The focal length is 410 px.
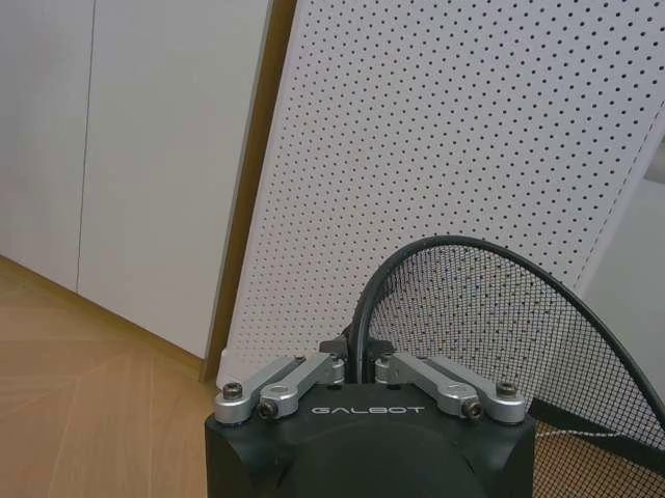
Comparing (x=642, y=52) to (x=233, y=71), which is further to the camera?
(x=233, y=71)

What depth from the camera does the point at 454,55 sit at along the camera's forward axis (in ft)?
1.86

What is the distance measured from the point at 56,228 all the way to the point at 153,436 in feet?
1.87

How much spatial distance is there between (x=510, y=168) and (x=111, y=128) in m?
0.79

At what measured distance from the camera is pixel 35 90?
0.92 metres

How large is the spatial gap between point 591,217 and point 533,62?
0.727 ft

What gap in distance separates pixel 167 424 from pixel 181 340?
18.2 centimetres

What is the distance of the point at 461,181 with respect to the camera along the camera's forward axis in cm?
60.0

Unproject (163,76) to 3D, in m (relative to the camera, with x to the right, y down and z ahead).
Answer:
(-0.328, -0.347, 0.787)

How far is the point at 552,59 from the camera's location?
1.732 feet

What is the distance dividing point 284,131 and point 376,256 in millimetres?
262

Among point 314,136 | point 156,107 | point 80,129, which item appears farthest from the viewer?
point 80,129

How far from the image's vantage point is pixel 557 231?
1.867 ft

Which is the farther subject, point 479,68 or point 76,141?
point 76,141

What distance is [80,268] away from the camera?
0.99 m

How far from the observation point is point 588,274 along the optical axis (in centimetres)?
57.5

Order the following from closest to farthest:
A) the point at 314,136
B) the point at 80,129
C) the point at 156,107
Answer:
1. the point at 314,136
2. the point at 156,107
3. the point at 80,129

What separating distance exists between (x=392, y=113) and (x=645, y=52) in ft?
1.04

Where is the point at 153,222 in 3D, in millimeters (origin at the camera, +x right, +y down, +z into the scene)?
(-386, -71, 877)

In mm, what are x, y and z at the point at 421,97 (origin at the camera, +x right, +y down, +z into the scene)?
(129, -232, 596)

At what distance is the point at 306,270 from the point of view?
2.391 feet

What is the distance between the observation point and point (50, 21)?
0.86 metres

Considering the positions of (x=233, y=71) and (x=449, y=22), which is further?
(x=233, y=71)
